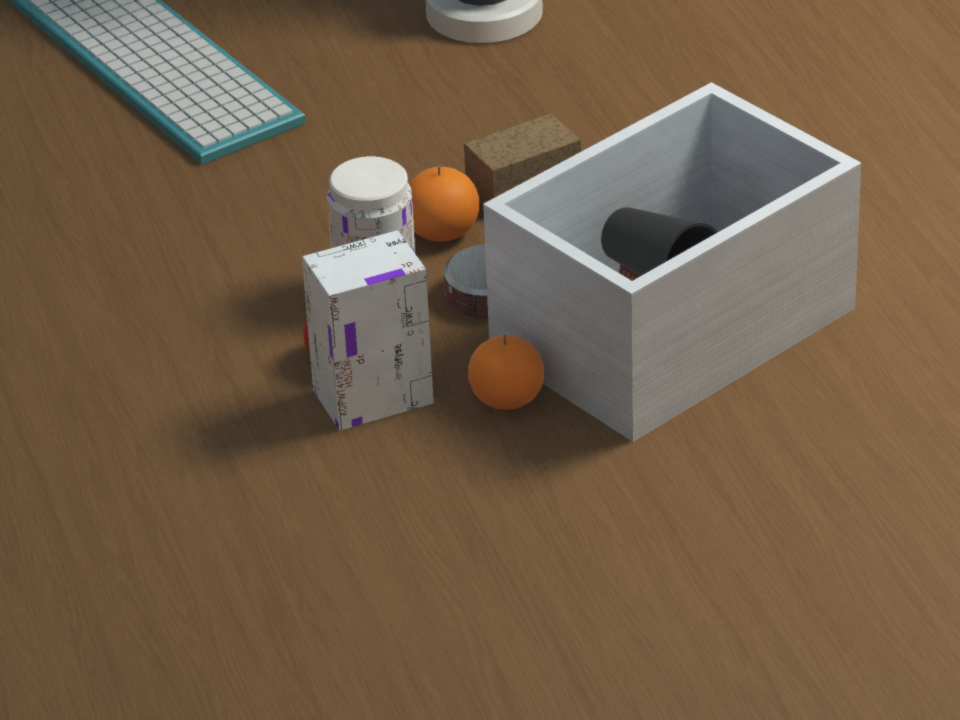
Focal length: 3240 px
- Would the box at (368, 329) be more than 4 feet from the camera in this shot?
[A] No
[B] Yes
- [B] Yes
- Could you work out the distance between pixel (611, 234) and the box at (368, 329)?
[A] 0.4 feet
[B] 0.9 feet
[C] 0.2 feet
[D] 0.6 feet
- [B] 0.9 feet
- What's the distance from my viewpoint to the keyboard at (168, 72)?
[A] 22.7 feet
[B] 5.9 feet
[C] 3.0 feet
[D] 11.6 feet
- [D] 11.6 feet
